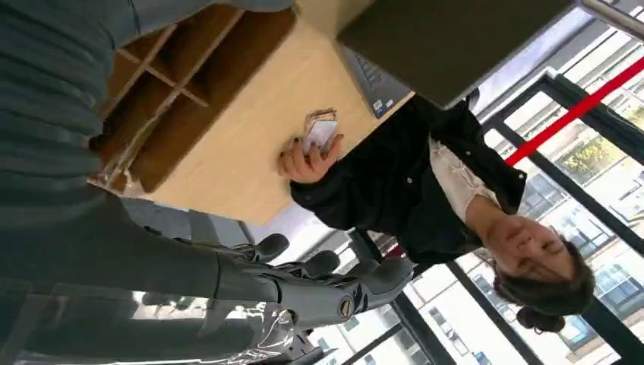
how far is it the spot at pixel (420, 183) to the spot at pixel (224, 166)
(A) 0.30 m (B) 0.86 m (C) 0.18 m (D) 0.51 m
Answer: (D)
please estimate depth for the spot at pixel (390, 350)
(A) 1.80 m (B) 0.48 m (C) 0.93 m (D) 3.50 m
Answer: (D)
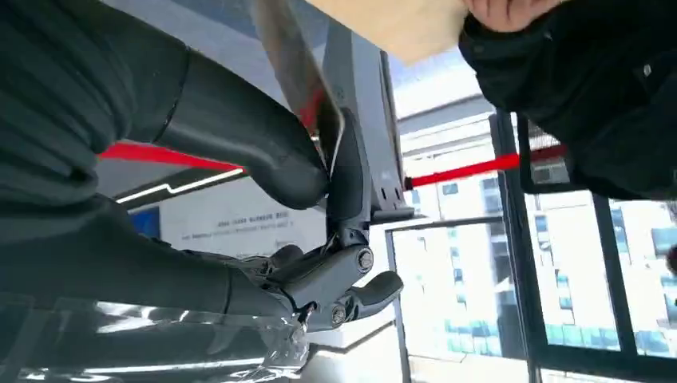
how far is it the spot at pixel (525, 211) to the spot at pixel (550, 67)
(A) 6.07 m (B) 2.95 m (C) 12.47 m
Answer: (B)
please estimate depth for the spot at pixel (225, 175)
(A) 6.97 m (B) 4.37 m
Answer: (B)
